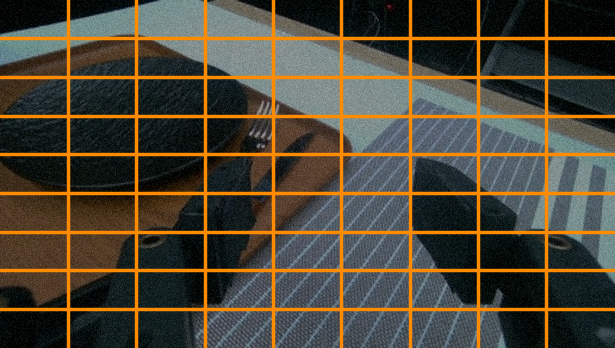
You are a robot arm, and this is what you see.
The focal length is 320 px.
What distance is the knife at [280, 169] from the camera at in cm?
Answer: roughly 26.9cm
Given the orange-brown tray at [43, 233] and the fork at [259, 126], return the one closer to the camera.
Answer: the orange-brown tray
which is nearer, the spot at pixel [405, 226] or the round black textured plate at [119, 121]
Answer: the spot at pixel [405, 226]
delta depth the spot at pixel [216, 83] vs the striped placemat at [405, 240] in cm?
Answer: roughly 10.6cm
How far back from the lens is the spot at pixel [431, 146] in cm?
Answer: roughly 31.8cm
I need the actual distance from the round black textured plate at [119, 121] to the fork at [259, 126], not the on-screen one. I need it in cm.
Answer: roughly 13.2cm
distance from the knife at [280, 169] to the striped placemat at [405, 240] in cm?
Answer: roughly 11.5cm
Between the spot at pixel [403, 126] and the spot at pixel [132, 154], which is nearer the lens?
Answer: the spot at pixel [132, 154]
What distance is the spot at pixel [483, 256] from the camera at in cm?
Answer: roughly 7.4cm
